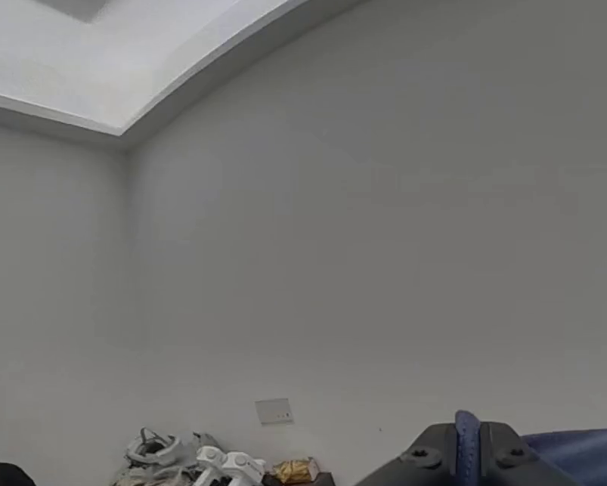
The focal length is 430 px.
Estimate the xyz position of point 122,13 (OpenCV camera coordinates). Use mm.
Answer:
(-920, -1002, 1760)

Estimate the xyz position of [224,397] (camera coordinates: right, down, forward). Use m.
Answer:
(-0.361, 0.631, 1.757)

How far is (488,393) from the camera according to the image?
1.09 meters

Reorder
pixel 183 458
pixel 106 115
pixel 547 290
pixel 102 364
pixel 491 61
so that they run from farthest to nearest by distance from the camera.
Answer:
pixel 106 115 > pixel 102 364 > pixel 183 458 > pixel 491 61 > pixel 547 290

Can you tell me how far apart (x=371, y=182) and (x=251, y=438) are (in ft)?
3.69

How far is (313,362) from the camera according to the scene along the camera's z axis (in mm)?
1470

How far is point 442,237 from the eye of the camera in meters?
1.20

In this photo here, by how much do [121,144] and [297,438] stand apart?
5.512ft

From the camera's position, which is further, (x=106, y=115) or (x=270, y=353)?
(x=106, y=115)

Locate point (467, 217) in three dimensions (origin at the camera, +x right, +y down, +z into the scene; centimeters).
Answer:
(46.1, -7.5, 115.3)

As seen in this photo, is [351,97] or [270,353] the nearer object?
[351,97]

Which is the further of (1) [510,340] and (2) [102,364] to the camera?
(2) [102,364]

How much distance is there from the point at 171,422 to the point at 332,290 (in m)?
1.17

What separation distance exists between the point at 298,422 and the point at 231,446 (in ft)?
1.43

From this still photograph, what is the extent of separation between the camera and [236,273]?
1708mm

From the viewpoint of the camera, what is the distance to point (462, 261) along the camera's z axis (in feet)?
3.79

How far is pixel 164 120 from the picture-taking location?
2.07m

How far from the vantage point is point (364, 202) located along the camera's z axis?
4.477 ft

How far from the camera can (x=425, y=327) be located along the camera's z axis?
122.0 centimetres

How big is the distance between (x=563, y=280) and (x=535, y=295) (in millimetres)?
89

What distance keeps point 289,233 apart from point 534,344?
2.967 feet

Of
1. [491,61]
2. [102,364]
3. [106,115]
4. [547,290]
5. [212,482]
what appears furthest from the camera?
[106,115]

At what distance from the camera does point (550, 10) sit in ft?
3.34
